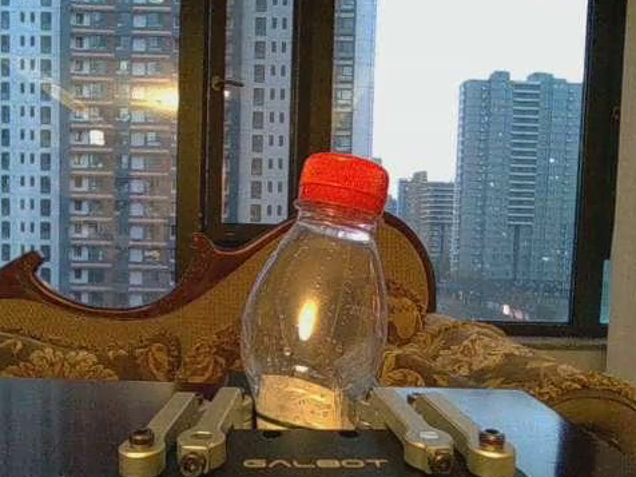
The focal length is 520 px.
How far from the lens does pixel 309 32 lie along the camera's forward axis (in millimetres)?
1735

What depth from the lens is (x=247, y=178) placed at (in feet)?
5.746

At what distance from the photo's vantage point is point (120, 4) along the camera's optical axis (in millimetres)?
1728

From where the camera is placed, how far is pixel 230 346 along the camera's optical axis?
1.153 meters

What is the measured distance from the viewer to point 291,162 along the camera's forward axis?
1744 mm

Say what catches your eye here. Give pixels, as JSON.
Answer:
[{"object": "bottle", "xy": [318, 293]}]

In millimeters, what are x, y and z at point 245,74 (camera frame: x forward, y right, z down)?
(1740, -243, -541)

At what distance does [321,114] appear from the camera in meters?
1.743

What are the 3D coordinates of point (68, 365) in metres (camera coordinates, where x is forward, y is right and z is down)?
(1.151, -0.576, 0.293)

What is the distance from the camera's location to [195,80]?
1.729 meters

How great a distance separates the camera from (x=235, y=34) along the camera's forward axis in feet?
5.692
